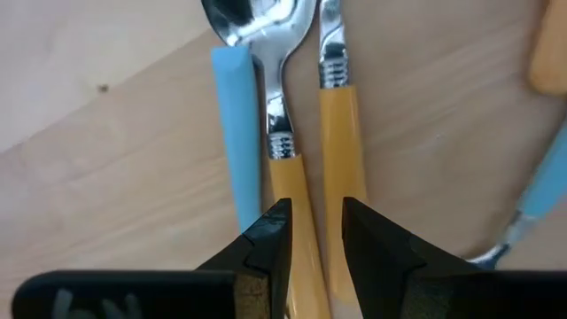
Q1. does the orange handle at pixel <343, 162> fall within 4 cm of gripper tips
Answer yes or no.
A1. Yes

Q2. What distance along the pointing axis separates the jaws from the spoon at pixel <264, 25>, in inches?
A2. About 0.6 in

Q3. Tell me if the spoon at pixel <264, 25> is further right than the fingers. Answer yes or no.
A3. No

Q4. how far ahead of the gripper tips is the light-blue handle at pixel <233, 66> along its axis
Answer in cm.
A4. About 1.5 cm

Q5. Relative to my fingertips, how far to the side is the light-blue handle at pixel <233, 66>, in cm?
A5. 3.0 cm left

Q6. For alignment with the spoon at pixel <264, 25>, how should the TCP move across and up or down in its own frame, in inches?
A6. 0.7 in left and 2.6 in up

